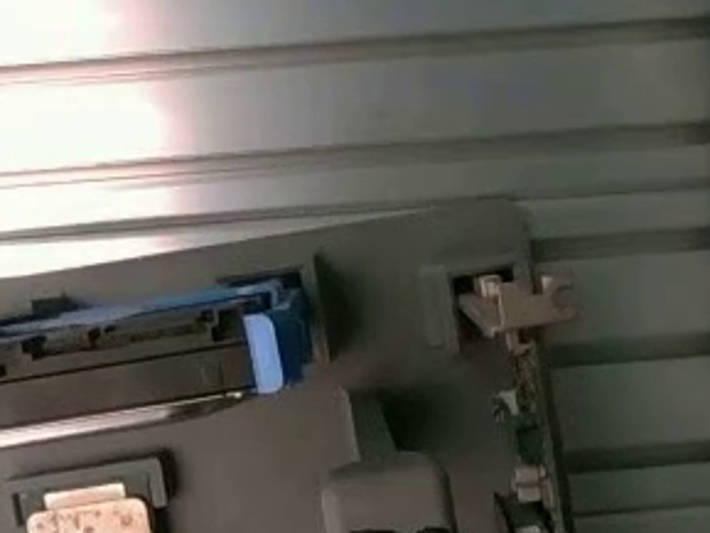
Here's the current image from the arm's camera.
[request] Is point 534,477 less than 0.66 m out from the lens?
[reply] yes
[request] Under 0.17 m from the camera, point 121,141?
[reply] no
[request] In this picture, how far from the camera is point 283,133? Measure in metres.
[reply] 0.360
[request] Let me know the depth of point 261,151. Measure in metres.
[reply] 0.360
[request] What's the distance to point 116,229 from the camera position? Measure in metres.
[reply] 0.361
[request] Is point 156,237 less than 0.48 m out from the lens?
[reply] yes
